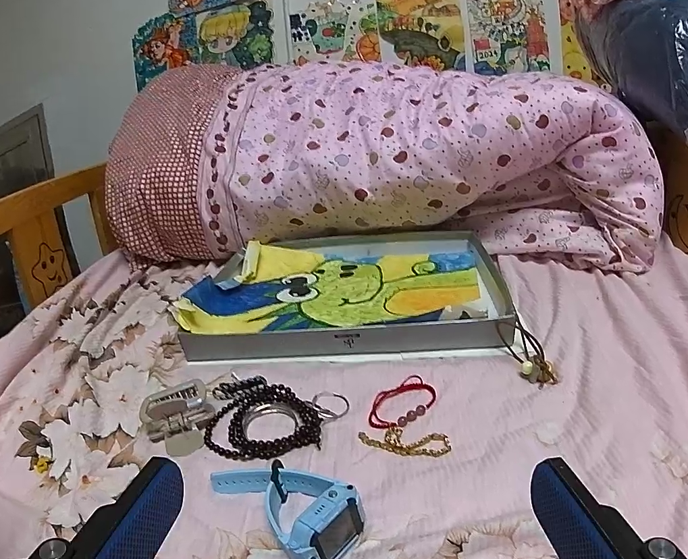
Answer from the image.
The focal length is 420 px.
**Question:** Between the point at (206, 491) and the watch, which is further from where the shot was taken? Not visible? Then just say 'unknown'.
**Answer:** I'd go with the point at (206, 491).

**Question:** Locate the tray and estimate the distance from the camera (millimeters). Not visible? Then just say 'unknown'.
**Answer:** (338, 345), 391 mm

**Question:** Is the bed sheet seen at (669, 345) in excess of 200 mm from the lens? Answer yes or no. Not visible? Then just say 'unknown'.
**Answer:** yes

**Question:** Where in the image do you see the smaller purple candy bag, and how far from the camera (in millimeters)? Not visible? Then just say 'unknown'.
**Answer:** unknown

